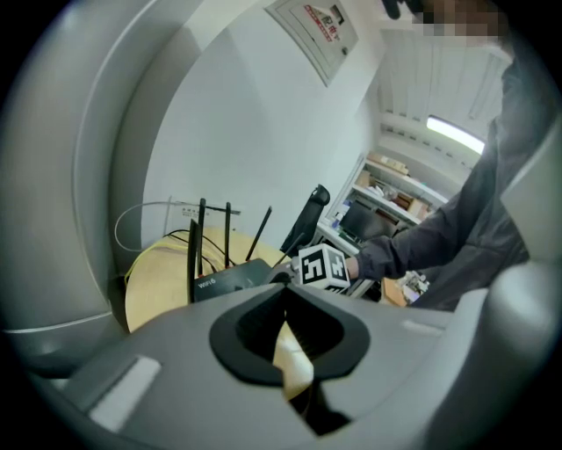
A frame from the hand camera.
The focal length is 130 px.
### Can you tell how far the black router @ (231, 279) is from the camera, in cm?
~30 cm

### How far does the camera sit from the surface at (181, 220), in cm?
~43 cm

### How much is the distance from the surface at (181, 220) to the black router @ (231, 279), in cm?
~33 cm

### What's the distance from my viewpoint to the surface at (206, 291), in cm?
~23 cm

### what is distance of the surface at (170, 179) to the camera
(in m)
~0.35 m

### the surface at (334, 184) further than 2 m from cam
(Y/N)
N

